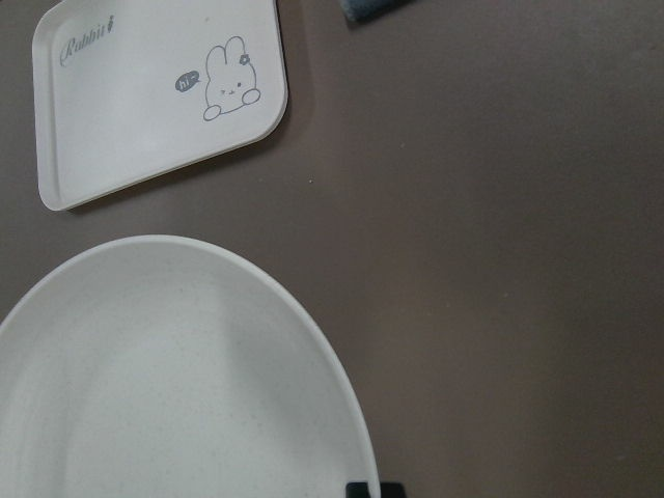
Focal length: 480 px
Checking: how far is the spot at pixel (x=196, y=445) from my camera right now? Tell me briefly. Its depth is about 183 mm.
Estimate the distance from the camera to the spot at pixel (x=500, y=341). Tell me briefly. I'd estimate 287 mm.
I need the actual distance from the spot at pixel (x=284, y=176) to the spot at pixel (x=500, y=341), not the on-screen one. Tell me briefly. They're about 194 mm apart.
